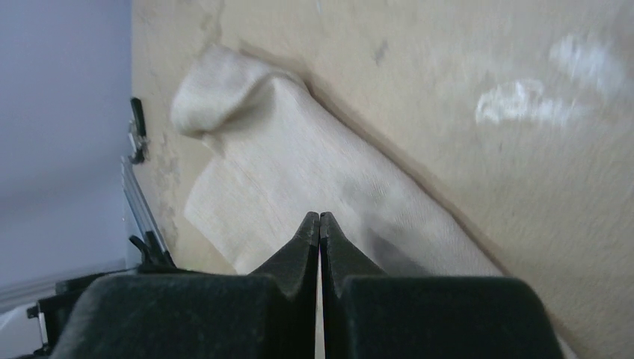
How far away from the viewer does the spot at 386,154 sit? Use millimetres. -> roughly 152 millimetres
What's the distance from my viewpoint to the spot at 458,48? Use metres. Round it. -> roughly 0.12 metres
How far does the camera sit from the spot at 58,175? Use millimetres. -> roughly 581 millimetres
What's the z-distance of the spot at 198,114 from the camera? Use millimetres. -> roughly 216 millimetres
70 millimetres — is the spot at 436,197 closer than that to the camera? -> no
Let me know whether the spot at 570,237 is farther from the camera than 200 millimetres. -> no
